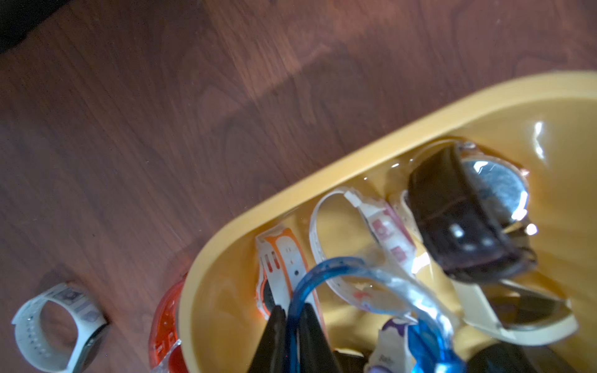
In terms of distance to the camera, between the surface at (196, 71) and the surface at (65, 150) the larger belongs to the surface at (65, 150).
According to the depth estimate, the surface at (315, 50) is 116 mm from the camera.
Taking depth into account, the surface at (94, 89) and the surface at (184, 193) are 87 mm apart.
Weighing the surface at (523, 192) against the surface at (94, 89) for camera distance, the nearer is the surface at (523, 192).
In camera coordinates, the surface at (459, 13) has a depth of 103 mm.
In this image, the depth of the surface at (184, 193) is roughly 142 mm.
